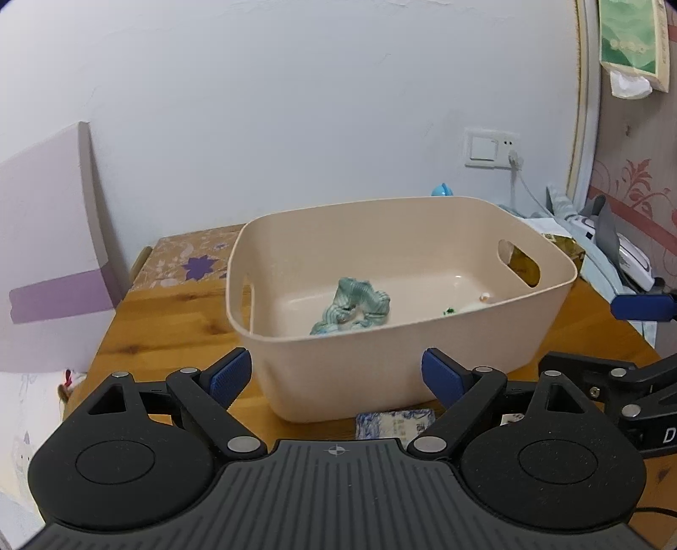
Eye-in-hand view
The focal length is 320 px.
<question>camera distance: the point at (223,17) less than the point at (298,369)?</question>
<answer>No.</answer>
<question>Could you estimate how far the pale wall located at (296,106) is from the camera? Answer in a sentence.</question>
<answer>I'd say 20.5 inches.</answer>
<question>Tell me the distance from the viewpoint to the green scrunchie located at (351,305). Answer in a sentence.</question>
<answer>That's 13.1 inches.</answer>
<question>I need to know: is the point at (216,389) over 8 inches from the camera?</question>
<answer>No.</answer>
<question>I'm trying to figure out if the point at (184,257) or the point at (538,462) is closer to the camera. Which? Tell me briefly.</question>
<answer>Should be the point at (538,462).</answer>
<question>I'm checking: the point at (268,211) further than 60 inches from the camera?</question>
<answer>No.</answer>
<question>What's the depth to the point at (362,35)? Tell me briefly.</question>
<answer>Around 18.2 inches.</answer>
